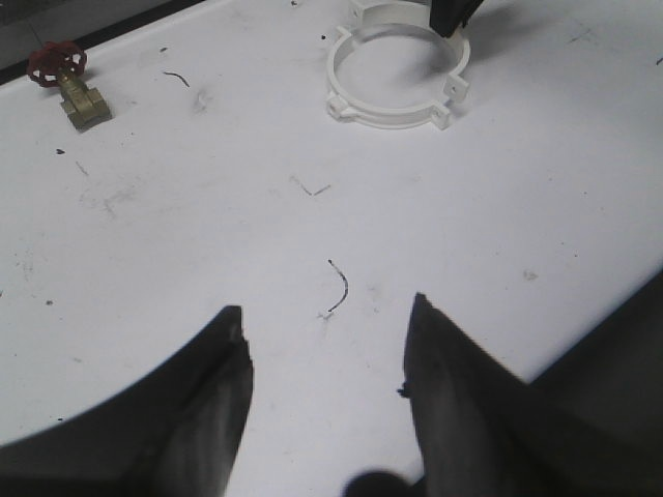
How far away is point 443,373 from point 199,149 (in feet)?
1.264

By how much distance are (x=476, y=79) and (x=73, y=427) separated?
48.0 centimetres

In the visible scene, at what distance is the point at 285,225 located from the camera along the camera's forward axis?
40.2cm

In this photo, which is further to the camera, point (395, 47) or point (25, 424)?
point (395, 47)

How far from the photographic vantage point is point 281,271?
380 mm

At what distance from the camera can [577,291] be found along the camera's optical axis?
36.8 cm

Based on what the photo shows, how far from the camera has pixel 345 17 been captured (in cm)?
53.5

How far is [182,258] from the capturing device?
0.388 m

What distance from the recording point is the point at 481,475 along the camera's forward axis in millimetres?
78

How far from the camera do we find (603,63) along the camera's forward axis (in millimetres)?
495

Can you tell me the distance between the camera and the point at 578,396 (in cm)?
33.0

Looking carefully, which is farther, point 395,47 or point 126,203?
point 395,47

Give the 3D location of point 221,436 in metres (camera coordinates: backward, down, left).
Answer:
(-0.093, 0.038, 0.020)

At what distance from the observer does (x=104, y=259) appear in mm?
388

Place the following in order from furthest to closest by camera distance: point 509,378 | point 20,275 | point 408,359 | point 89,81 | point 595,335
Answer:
point 89,81
point 20,275
point 595,335
point 408,359
point 509,378

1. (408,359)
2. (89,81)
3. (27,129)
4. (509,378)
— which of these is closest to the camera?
(509,378)

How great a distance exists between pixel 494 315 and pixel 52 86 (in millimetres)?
435

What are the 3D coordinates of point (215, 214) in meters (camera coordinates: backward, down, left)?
(-0.408, -0.009, 0.094)

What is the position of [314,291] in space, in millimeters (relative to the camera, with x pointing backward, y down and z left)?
(-371, 48, 13)

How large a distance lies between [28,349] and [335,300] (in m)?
0.213

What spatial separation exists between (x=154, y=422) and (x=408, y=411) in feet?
0.921

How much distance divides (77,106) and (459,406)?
0.449m
